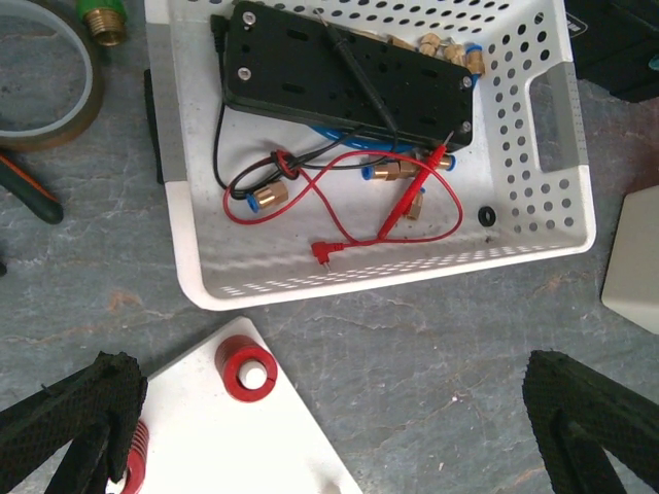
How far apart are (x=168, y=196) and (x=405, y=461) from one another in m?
0.27

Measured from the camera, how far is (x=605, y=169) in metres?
0.45

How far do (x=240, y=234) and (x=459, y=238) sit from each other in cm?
19.0

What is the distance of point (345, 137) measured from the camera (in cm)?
30.8

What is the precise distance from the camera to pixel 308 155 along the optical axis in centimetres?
29.2

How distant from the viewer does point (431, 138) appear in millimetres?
323

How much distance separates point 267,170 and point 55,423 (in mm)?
244

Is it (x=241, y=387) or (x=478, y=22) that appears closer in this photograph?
(x=241, y=387)

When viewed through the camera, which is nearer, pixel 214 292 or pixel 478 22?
pixel 214 292

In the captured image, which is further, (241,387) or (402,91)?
(402,91)

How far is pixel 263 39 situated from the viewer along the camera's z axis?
27.4 cm

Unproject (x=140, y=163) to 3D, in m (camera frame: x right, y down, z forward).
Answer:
(-0.133, -0.064, 0.268)

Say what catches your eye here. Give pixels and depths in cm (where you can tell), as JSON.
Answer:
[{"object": "peg board", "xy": [268, 453], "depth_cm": 27.5}, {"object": "tabletop", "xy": [443, 350], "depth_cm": 35.2}, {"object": "white basket", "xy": [391, 270]}]

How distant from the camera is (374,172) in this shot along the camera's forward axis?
319 mm

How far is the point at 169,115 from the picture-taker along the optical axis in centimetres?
19.7

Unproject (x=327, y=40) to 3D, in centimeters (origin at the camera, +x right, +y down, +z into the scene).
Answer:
(-1.1, -15.9, 29.4)

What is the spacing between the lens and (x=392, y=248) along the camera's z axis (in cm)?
33.4

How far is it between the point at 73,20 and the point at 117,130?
70 mm
